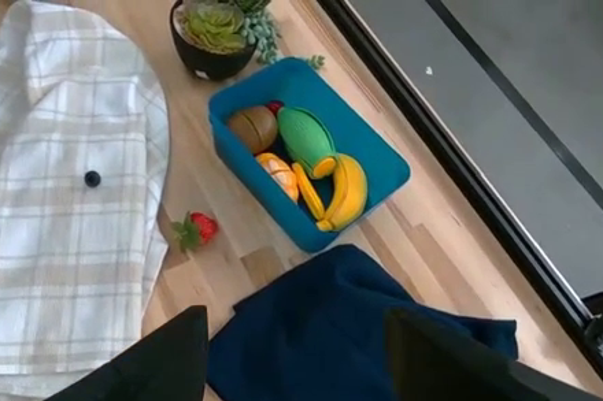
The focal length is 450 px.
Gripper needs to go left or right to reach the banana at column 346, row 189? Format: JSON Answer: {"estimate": "right"}
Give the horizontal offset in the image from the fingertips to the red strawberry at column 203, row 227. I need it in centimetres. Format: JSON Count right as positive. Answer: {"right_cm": -6.4}
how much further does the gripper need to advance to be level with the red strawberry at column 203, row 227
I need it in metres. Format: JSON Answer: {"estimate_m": 0.306}
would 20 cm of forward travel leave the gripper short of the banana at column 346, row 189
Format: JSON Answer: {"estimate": true}
